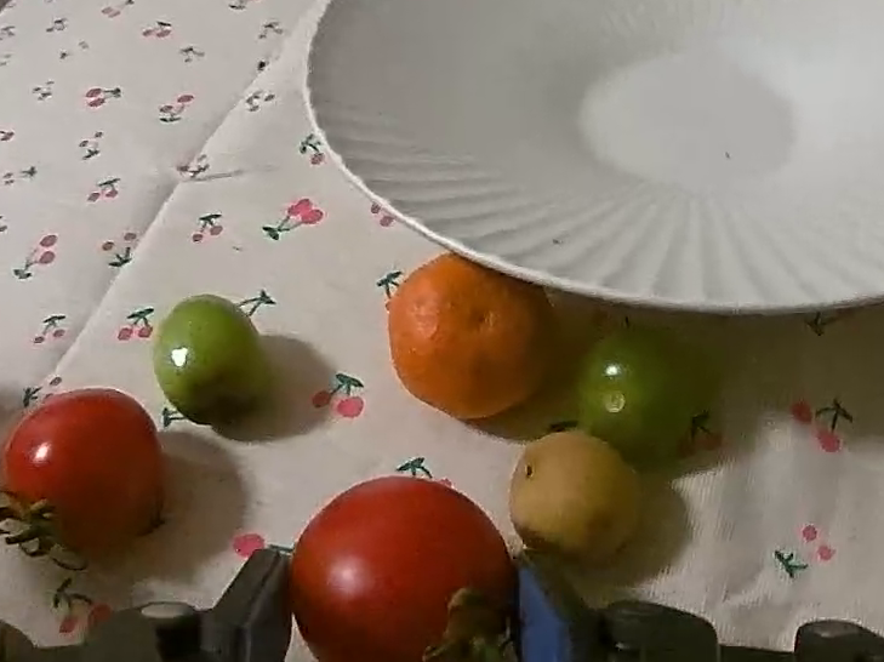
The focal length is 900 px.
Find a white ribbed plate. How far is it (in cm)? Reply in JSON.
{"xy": [686, 87], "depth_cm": 25.7}
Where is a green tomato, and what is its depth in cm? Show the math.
Pixel: (210, 357)
Endpoints: (179, 302), (238, 419)
Span in the image = √((238 − 179)² + (419 − 302)²) = 131 px
Real span ≈ 3.2 cm
Depth = focal length × real span / span in the image = 900 × 3.2 / 131 = 22.0 cm
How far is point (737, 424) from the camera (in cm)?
19.2
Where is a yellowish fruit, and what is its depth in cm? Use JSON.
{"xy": [574, 494], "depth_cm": 16.7}
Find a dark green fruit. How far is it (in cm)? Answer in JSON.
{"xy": [644, 391], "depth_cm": 17.8}
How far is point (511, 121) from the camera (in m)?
0.25
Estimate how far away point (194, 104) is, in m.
0.31
